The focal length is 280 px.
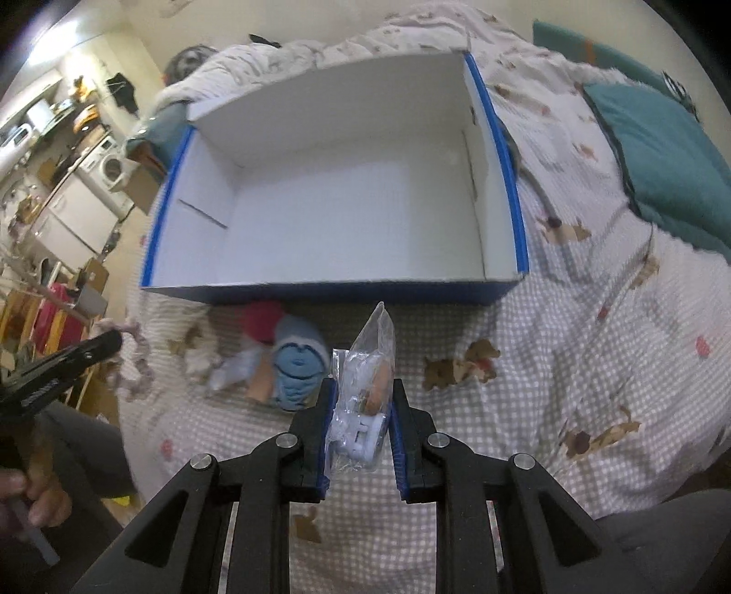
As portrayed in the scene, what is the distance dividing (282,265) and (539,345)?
0.282m

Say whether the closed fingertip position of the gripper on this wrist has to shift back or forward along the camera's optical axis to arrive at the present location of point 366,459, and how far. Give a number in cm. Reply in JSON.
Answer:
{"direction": "back", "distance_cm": 3.7}

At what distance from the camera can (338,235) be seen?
30.2 cm

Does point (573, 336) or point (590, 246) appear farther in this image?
point (590, 246)

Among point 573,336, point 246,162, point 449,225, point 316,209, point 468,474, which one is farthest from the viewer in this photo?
point 246,162

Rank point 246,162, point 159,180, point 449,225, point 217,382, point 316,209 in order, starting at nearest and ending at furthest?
1. point 217,382
2. point 449,225
3. point 316,209
4. point 246,162
5. point 159,180

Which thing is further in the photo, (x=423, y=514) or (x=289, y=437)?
(x=423, y=514)

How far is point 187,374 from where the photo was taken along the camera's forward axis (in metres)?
0.277

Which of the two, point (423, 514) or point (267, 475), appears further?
point (423, 514)

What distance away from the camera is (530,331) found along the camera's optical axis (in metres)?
0.225

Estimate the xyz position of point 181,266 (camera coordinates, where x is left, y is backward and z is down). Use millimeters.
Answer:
(216, -281, -60)

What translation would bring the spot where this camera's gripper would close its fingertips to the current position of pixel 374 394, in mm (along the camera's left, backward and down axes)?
(-3, 24, -7)

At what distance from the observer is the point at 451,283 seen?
16.1cm

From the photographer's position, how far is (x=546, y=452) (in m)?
0.162

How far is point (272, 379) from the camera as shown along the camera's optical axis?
0.223 meters

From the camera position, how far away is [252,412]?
0.804 feet

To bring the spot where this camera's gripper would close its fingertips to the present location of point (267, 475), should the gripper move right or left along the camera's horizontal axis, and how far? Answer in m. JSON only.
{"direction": "left", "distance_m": 0.027}

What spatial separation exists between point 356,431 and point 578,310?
246mm

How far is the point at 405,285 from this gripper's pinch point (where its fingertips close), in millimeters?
74

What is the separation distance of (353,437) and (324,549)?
165 mm

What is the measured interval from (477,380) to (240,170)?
429 millimetres

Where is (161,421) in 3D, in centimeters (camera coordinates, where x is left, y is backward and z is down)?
(22.9, -24.3, 11.9)

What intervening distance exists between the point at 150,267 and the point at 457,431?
331 millimetres

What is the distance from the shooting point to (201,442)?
22.3cm

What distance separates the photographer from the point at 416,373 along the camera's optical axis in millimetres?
236

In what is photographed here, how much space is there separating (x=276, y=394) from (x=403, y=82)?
327 mm

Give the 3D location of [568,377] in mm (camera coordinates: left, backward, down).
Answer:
(-160, -174, 47)
